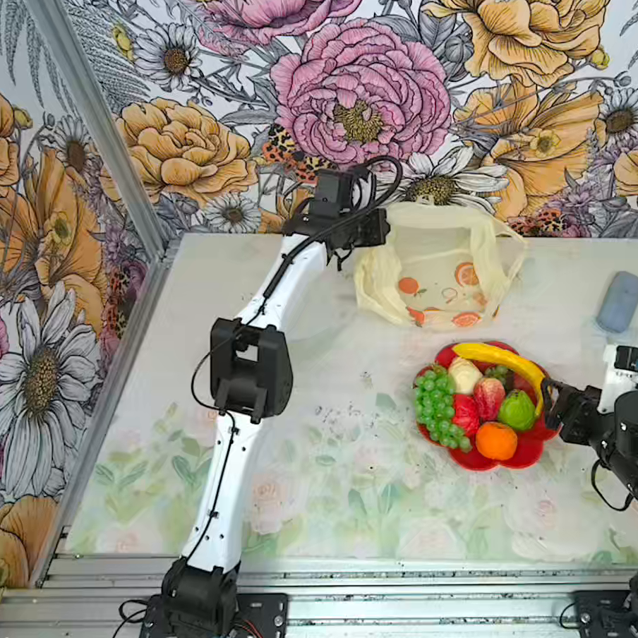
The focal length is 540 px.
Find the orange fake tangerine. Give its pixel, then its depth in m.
(495, 440), 0.871 m
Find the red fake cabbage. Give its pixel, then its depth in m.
(466, 415), 0.894 m
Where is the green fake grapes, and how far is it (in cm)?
(434, 390), 88.9 cm
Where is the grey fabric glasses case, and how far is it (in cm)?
(617, 308), 111.1 cm
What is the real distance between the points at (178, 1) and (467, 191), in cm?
64.9
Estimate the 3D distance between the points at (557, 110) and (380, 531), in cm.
81.7
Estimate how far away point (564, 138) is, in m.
1.073
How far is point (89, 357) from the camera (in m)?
1.005
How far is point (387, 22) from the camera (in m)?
0.904
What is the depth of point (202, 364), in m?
0.618
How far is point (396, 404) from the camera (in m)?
0.976
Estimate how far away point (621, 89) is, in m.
1.001
